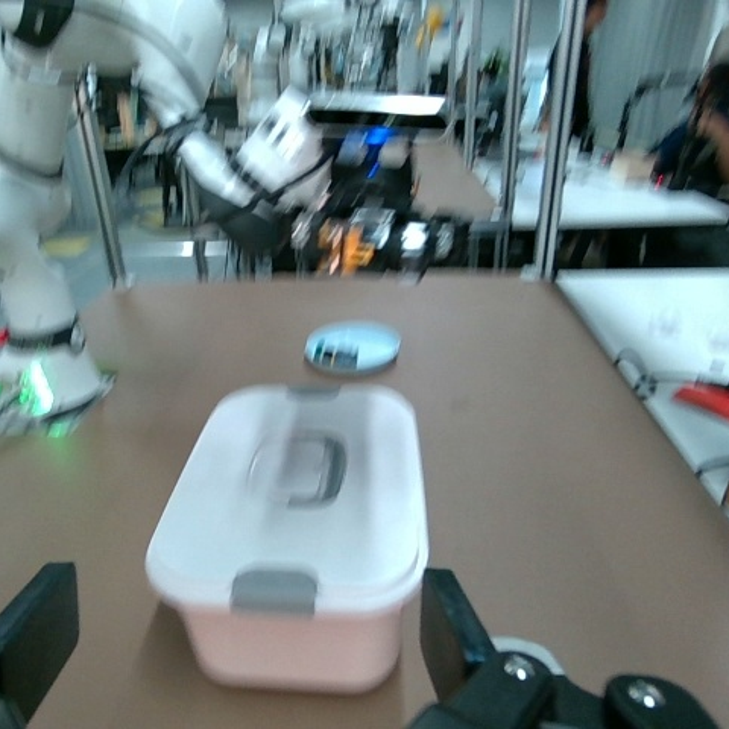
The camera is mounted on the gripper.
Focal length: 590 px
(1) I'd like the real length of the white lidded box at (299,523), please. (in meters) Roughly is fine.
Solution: 0.33 m
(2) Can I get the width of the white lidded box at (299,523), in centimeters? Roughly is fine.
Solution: 24 cm
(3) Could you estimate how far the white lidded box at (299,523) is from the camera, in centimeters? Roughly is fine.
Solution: 51 cm
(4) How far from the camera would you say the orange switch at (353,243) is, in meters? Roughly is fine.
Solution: 0.50 m
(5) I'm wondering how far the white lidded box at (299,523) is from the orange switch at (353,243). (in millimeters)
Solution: 247 mm
